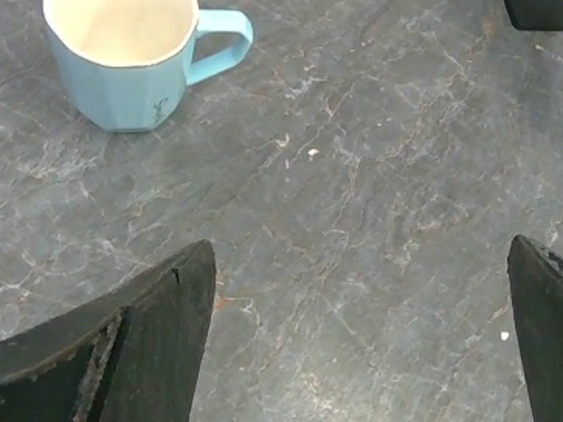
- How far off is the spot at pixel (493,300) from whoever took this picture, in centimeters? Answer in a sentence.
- The spot at pixel (493,300) lies at roughly 46.0 centimeters from the camera.
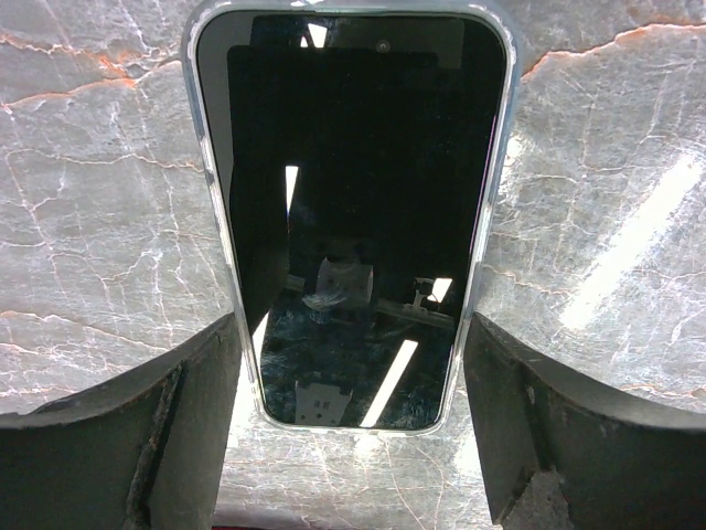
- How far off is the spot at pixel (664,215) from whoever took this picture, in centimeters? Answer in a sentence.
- The spot at pixel (664,215) lies at roughly 12.4 centimeters from the camera.
